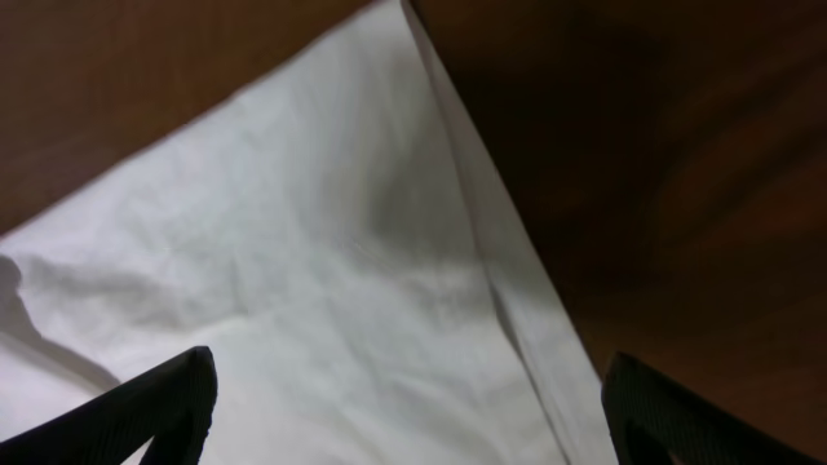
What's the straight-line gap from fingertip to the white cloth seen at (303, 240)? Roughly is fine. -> That's about 4 inches.
